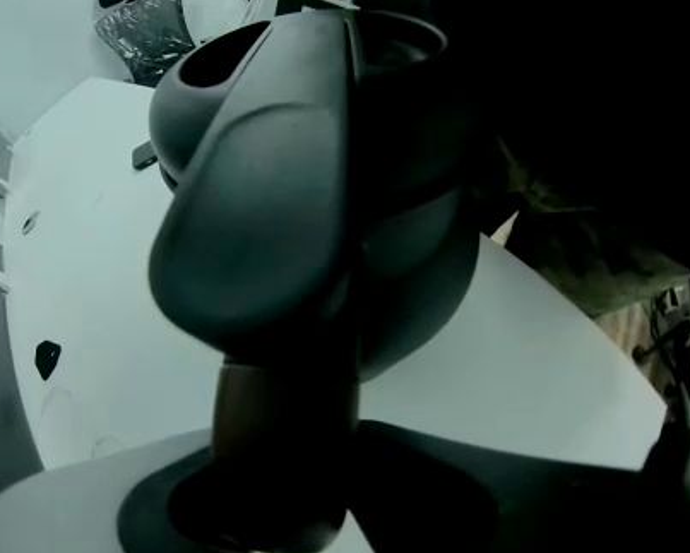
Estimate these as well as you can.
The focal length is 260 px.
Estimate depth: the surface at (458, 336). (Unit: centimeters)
24.8 centimeters
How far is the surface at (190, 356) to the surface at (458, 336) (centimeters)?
27.4 centimeters
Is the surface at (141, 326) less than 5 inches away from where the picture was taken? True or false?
False
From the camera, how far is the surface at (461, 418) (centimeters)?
21.3 centimeters
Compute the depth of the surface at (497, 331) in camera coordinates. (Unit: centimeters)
25.1 centimeters
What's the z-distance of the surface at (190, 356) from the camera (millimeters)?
231 millimeters
